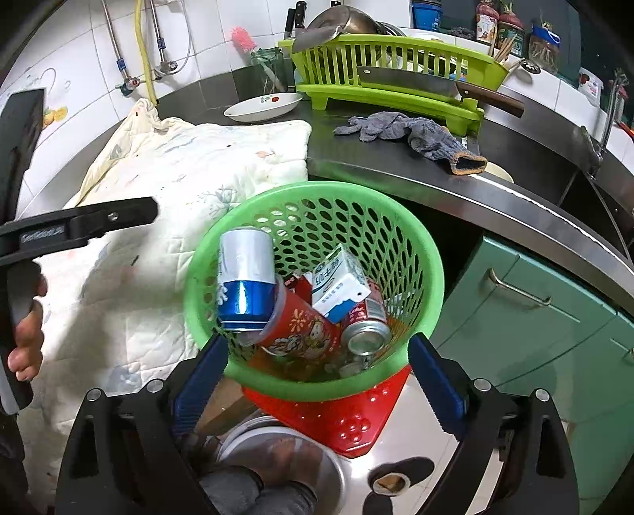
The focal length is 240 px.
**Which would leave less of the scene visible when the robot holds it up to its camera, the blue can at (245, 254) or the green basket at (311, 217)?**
the green basket

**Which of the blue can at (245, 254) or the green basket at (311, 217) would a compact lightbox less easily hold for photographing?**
the green basket

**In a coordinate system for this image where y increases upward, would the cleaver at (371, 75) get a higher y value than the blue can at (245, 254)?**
yes

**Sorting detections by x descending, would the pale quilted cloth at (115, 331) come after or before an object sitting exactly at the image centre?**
after

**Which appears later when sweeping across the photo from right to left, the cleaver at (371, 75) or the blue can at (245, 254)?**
the blue can

